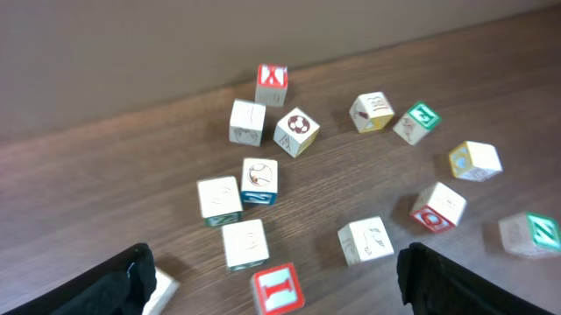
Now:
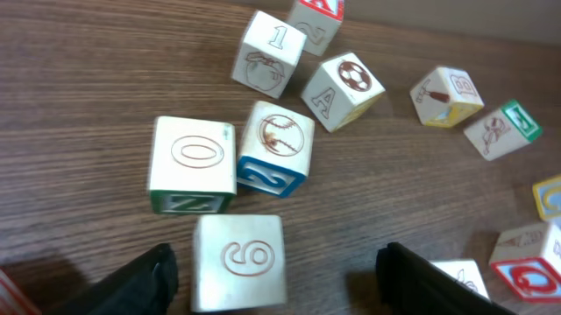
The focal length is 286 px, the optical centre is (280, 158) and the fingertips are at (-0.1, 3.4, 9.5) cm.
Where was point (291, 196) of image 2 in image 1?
[275, 202]
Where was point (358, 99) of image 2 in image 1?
[302, 139]
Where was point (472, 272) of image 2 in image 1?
[378, 223]
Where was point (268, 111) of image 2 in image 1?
[251, 163]
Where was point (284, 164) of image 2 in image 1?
[264, 190]
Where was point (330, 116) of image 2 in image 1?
[291, 149]
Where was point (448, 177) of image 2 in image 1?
[381, 165]
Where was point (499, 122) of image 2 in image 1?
[409, 121]
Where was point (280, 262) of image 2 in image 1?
[263, 240]
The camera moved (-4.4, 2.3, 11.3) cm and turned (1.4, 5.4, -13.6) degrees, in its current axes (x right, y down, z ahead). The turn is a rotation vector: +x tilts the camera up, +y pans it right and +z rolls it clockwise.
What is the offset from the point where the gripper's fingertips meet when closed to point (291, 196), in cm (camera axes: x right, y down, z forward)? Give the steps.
In image 1: (275, 202)
Lens distortion: small
Without the rotation = (275, 202) rotated by (-1.4, -5.4, 13.6) degrees = (237, 204)
Parallax in x = 237 - 291 = -54 px
Pixels from centre = 237 - 280 = -43 px
Depth = (focal length * move right - pixels from centre * move ahead) / parallax = (286 * (-4.4) - (-43) * 11.3) / (-54) = (-1258.4 - (-485.9)) / (-54) = -772.5 / (-54) = 14.3 cm
Right of the camera = (x - centre x) * depth / focal length = (291 - 280) * 14.3 / 286 = 0.6 cm
Down from the camera = (y - centre y) * depth / focal length = (196 - 158) * 14.3 / 286 = 1.9 cm
Offset = (right, down, depth) - fingertips = (0.6, 1.9, 14.3) - (-0.1, 3.4, 9.5) = (0.7, -1.5, 4.8) cm
Between the fingers? no
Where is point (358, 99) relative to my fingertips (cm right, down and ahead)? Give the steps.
In image 1: (302, 139)
Lens distortion: small
Without the rotation = (302, 139) rotated by (-1.4, -5.4, 13.6) degrees = (278, 149)
Parallax in x = 278 - 358 = -80 px
Pixels from centre = 278 - 280 = -2 px
Depth = (focal length * move right - pixels from centre * move ahead) / parallax = (286 * (-4.4) - (-2) * 11.3) / (-80) = (-1258.4 - (-22.6)) / (-80) = -1235.8 / (-80) = 15.4 cm
Right of the camera = (x - centre x) * depth / focal length = (358 - 280) * 15.4 / 286 = 4.2 cm
Down from the camera = (y - centre y) * depth / focal length = (99 - 158) * 15.4 / 286 = -3.2 cm
Offset = (right, down, depth) - fingertips = (4.2, -3.2, 15.4) - (-0.1, 3.4, 9.5) = (4.3, -6.6, 5.9) cm
Between the fingers? no
